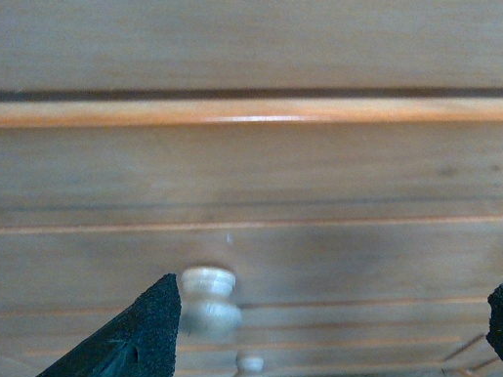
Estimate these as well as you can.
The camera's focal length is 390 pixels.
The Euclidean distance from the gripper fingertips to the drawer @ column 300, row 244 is 2.1cm.
